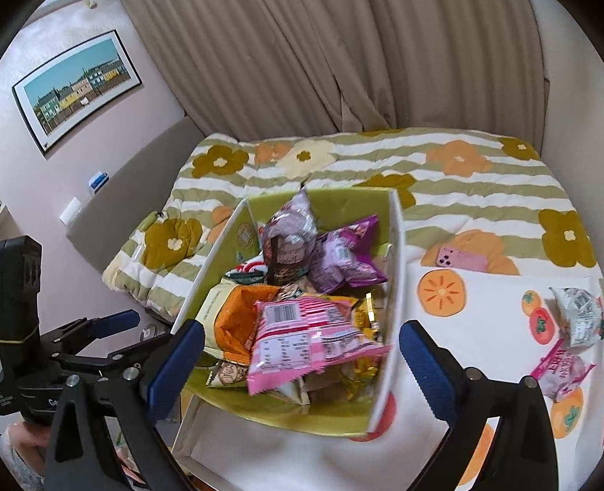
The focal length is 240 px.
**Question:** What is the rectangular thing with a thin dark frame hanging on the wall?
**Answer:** It is a framed picture of a row of colourful houses.

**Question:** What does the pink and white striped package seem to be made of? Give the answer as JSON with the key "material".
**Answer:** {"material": "plastic"}

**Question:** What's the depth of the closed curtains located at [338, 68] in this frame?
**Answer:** about 0.871 m

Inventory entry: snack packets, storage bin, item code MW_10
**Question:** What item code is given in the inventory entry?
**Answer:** The item code given is MW_10.

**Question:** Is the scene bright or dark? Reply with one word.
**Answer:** Bright

